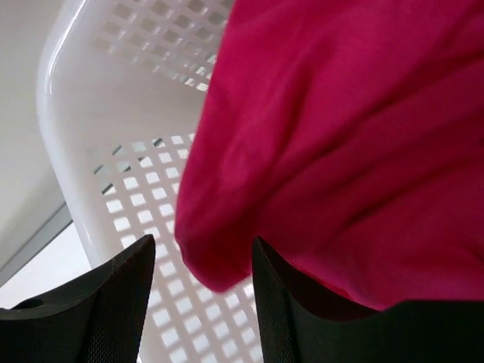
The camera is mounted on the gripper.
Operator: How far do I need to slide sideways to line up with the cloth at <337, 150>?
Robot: right 0.053 metres
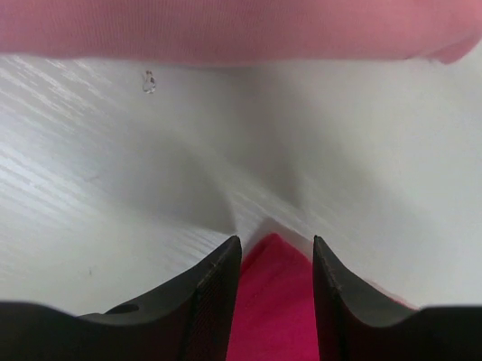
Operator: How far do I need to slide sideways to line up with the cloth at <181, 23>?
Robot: left 0.027 metres
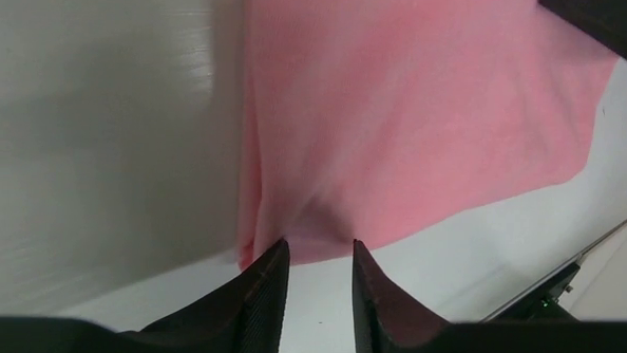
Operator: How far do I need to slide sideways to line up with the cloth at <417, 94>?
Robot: right 0.035 metres
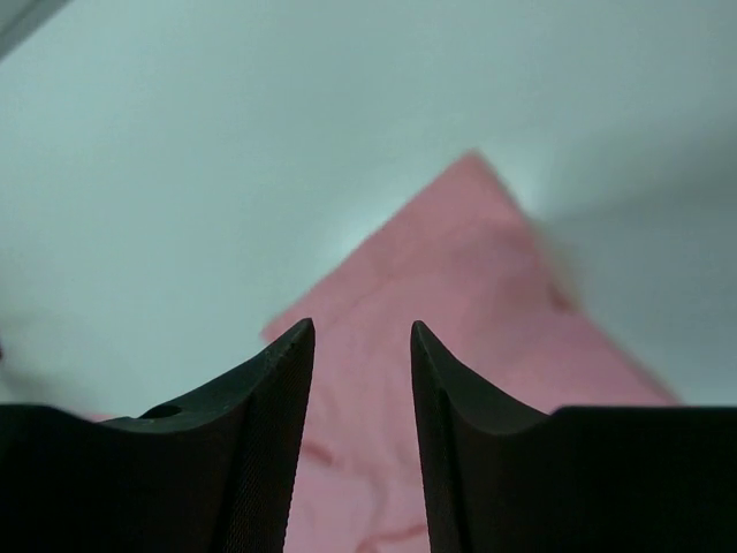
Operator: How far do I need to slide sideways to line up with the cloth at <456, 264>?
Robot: right 0.043 metres
